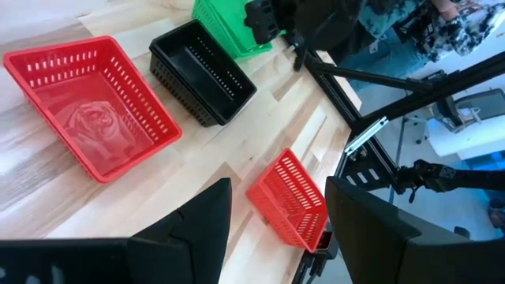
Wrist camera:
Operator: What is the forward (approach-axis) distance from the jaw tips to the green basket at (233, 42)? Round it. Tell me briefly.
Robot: 0.42 m or so.
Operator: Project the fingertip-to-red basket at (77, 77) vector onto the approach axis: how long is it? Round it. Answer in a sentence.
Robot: That'd be 0.24 m.
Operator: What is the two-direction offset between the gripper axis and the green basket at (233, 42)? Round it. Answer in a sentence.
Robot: The gripper should go 0.05 m left and 0.07 m up.
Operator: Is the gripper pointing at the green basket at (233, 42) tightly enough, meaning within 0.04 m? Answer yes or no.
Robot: no
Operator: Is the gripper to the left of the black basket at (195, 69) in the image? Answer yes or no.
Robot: no
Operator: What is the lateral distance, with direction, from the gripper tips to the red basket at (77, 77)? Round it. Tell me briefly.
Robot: Probably 0.24 m left.
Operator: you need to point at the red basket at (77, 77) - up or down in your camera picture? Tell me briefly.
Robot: Up, in the image.
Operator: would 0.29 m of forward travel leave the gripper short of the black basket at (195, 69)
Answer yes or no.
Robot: yes
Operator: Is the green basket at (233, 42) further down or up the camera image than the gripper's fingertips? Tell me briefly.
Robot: The green basket at (233, 42) is further up in the camera image.
